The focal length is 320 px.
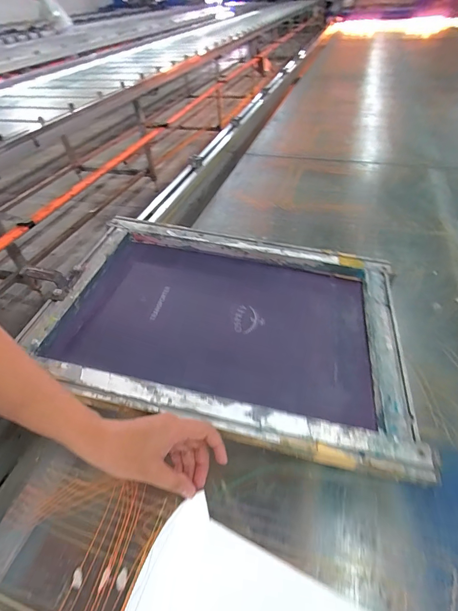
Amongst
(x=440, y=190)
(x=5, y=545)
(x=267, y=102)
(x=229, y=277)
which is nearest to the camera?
(x=5, y=545)

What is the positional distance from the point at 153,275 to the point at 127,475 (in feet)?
1.157

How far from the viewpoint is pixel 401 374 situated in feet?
1.471

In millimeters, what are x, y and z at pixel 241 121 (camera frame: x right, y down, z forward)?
(47, -695, 1223)

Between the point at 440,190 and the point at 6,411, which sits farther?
the point at 440,190

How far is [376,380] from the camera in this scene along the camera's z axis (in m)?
0.453

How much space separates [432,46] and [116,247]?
2531mm

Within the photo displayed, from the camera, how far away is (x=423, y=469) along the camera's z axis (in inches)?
14.16

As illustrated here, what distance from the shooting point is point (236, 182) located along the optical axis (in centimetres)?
95.3

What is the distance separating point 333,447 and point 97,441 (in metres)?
0.262

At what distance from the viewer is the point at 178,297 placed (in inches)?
22.30

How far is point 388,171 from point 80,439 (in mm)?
1002

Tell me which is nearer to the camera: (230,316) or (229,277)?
(230,316)

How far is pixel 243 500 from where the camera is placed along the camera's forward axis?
1.219ft

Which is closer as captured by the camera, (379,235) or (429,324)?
(429,324)

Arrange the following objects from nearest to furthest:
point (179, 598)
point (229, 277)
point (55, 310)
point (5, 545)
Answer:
point (179, 598)
point (5, 545)
point (55, 310)
point (229, 277)

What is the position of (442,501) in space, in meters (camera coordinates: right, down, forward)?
(0.236, 0.217, 0.358)

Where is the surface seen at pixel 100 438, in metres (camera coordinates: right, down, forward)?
(-0.134, 0.138, 0.336)

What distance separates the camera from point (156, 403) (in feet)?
1.327

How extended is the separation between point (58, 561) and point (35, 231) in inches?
90.68

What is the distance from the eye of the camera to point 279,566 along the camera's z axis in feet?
1.078

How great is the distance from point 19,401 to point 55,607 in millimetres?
204

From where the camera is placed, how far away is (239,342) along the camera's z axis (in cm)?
50.6
